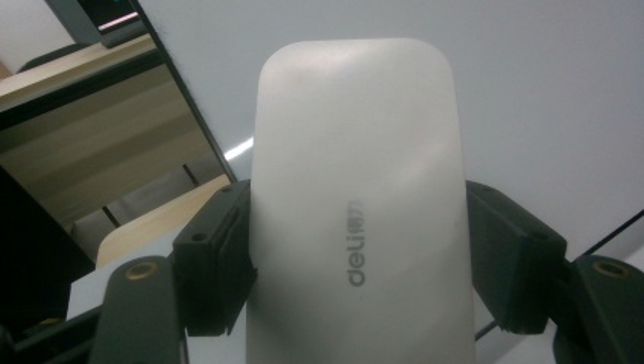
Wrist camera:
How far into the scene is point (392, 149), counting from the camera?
around 9.4 cm

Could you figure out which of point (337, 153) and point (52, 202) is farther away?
point (52, 202)

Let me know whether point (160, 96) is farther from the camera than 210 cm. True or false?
false

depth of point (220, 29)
around 17.0 cm

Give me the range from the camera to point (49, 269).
around 105.0 cm

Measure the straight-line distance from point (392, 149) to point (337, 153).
around 1.6 cm

